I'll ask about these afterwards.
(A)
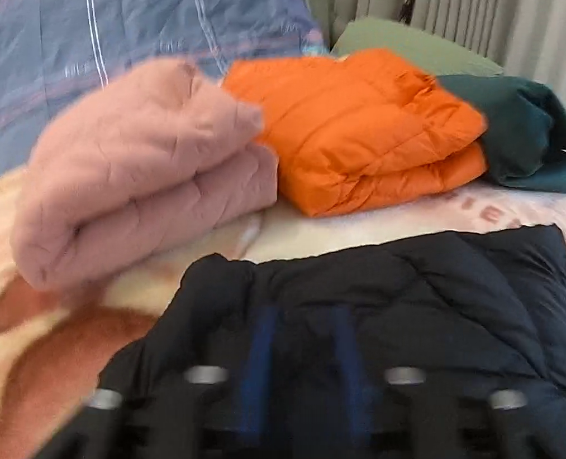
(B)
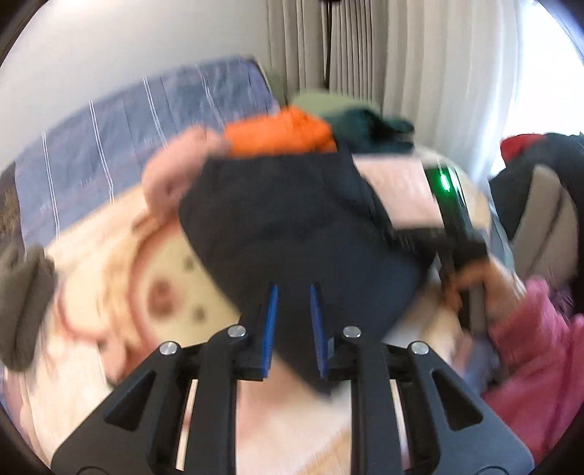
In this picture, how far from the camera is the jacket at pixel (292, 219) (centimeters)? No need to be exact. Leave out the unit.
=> 25
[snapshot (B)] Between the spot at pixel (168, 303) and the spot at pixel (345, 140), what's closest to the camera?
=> spot at pixel (168, 303)
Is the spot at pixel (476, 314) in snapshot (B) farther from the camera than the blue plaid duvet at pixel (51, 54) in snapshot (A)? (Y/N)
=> N.
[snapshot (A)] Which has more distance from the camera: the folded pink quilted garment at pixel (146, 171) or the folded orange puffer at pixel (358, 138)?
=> folded orange puffer
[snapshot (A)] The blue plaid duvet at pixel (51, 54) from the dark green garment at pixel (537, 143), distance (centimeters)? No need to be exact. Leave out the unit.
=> 96
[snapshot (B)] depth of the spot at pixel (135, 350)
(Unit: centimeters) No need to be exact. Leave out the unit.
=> 21
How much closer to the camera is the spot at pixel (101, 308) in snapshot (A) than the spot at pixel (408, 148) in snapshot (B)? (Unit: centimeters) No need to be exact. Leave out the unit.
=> 30
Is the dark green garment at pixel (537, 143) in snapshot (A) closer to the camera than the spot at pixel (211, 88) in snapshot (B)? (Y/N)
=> Y.
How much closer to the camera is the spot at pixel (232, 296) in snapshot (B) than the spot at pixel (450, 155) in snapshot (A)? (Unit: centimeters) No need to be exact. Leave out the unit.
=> 11
